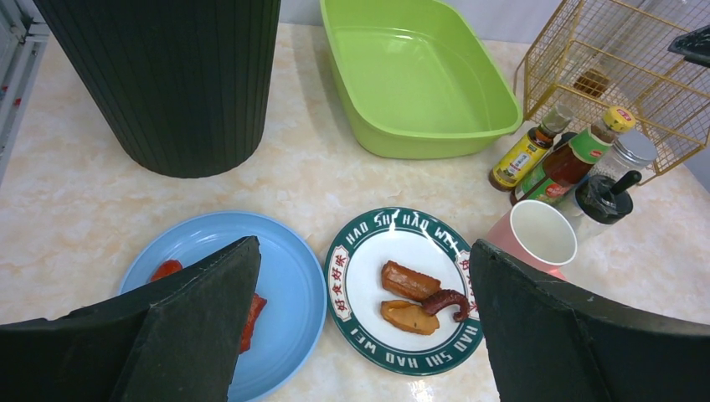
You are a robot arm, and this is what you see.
Comparing the blue plate at [289, 284] with the green-rimmed plate at [398, 234], the object farther away from the gripper's fingertips is the green-rimmed plate.
Keeping the gripper fixed, to line up with it the pink cup would have to be pushed in this view to the left.
